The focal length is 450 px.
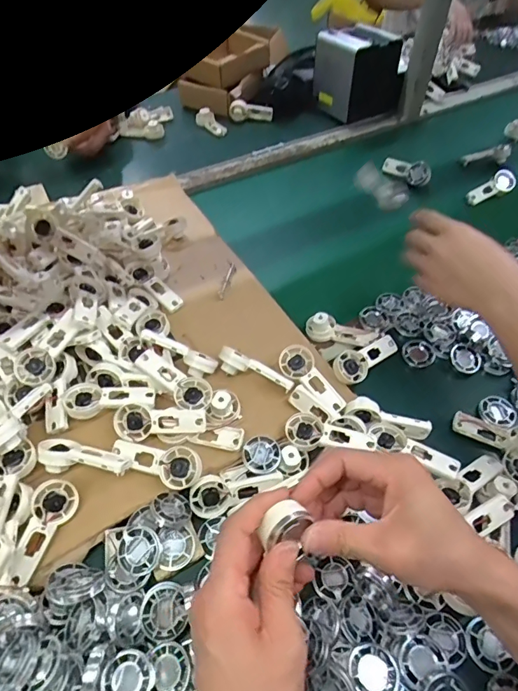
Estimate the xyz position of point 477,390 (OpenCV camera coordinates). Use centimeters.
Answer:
(27.5, 5.6, 56.4)

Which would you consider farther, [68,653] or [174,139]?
[174,139]

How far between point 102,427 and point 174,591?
0.604 ft

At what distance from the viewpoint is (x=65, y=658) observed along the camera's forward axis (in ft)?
1.119

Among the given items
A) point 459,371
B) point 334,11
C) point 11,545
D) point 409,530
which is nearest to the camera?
point 409,530

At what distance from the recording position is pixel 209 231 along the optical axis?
0.714m

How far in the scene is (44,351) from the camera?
48.9cm

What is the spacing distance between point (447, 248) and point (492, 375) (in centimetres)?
18.9

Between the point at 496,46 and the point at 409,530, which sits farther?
the point at 496,46

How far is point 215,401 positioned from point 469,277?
0.294 metres

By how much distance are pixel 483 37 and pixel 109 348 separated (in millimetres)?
1518

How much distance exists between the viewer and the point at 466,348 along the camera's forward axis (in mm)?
570

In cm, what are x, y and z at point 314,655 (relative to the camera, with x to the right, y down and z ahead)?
(4.4, 24.5, 35.5)

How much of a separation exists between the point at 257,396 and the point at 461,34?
106.5cm

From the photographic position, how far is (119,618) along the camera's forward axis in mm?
367

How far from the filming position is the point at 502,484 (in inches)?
17.87

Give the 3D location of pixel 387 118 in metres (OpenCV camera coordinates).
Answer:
(0.264, -0.469, 0.924)

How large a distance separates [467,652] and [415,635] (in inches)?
2.12

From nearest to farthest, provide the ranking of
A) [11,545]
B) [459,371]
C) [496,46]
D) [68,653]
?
[68,653] → [11,545] → [459,371] → [496,46]

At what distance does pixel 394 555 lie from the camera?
295 mm

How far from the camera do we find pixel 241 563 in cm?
28.7

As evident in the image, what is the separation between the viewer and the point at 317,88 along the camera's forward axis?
953mm

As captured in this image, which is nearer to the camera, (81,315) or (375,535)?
(375,535)
